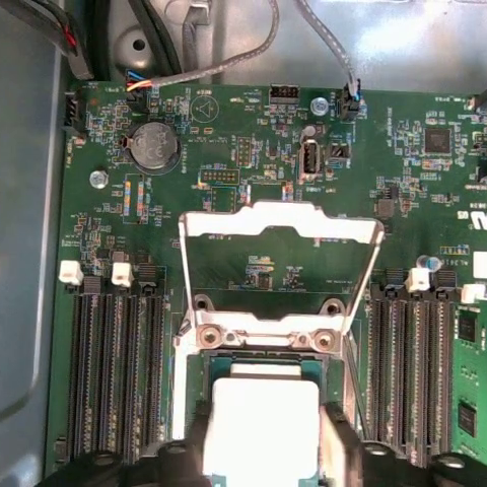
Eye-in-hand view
Width across the coin battery near (154, 147), please. Report lengths in millimetres. A rough figure will do. Number only. 21
